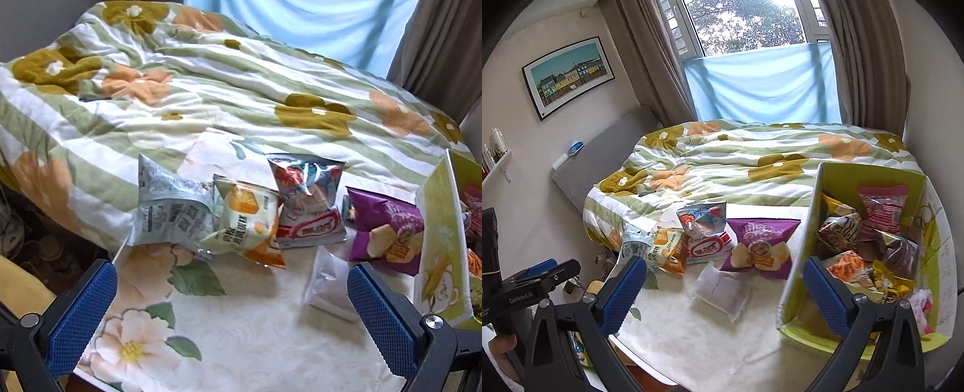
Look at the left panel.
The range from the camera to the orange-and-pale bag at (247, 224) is 31.3cm.
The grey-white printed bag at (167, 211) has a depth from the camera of 30.4cm.
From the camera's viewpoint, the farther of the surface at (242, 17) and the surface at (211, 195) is the surface at (242, 17).
